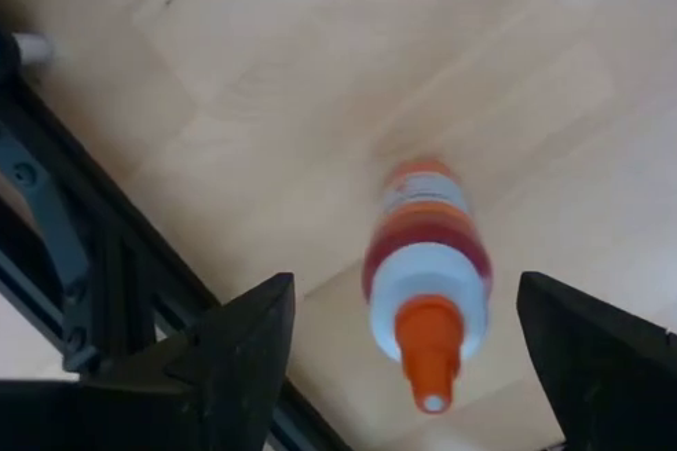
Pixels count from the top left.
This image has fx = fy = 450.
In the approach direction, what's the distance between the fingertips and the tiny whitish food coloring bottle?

0.008 meters.

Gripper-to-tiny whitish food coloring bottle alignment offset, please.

0.009 meters to the right; 0.004 meters up.

